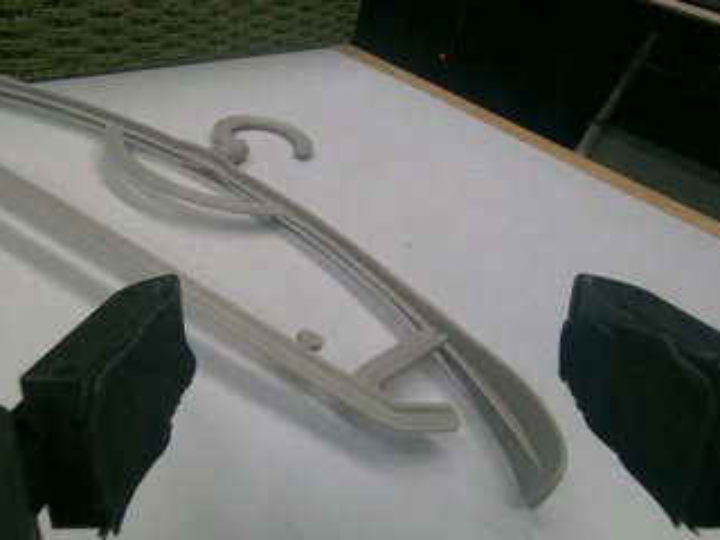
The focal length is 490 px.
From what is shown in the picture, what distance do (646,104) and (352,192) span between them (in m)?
1.537

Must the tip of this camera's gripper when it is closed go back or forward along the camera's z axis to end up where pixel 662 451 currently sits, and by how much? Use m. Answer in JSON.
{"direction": "back", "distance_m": 0.038}

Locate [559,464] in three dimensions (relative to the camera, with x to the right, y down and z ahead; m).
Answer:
(0.071, 0.069, 0.179)

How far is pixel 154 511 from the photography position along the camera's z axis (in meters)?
0.139

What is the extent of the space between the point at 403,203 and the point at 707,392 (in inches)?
9.94

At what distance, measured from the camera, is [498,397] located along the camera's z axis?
0.202 metres

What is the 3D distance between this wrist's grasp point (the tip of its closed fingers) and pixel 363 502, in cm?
8.4

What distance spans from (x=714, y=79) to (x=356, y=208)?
62.00 inches

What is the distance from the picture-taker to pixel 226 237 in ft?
0.786

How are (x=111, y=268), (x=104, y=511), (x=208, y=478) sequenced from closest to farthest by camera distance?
(x=104, y=511)
(x=208, y=478)
(x=111, y=268)

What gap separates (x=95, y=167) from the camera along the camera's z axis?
0.832 ft

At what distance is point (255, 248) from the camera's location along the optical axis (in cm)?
24.0

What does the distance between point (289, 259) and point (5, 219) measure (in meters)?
0.129

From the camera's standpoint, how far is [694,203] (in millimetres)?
1520

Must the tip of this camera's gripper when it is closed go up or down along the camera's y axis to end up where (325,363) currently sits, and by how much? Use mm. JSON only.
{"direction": "down", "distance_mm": 29}

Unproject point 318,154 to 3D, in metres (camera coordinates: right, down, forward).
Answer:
(-0.029, -0.079, 0.332)

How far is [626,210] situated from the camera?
387 millimetres

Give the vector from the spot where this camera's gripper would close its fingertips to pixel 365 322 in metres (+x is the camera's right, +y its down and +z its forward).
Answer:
(0.000, 0.017, 0.109)

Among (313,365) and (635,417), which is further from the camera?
(313,365)

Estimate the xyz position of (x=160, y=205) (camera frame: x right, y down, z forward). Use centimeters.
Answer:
(-10.2, -3.3, 24.5)

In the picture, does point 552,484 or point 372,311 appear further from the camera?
point 372,311

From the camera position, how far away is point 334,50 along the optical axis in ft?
1.707

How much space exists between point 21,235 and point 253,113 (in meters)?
0.194

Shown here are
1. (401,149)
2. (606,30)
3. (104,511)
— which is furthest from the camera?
(606,30)

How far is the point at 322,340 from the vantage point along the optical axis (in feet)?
0.674

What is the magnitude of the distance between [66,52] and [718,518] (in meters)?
0.389

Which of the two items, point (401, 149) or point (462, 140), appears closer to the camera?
point (401, 149)
